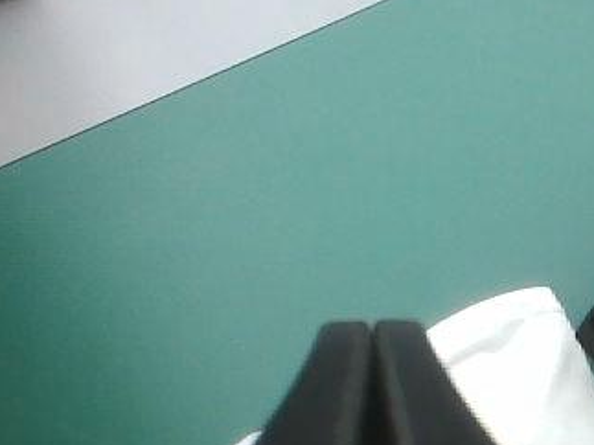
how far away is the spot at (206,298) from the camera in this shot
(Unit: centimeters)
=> 62 cm.
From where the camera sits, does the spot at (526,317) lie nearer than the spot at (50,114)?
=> Yes.
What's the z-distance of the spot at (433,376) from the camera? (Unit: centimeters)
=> 10 cm.
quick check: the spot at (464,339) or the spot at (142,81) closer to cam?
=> The spot at (464,339).
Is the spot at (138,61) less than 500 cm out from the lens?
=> Yes.
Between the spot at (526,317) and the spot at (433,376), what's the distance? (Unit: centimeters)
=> 46 cm.
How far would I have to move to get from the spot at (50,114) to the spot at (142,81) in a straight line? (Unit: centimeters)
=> 19 cm.
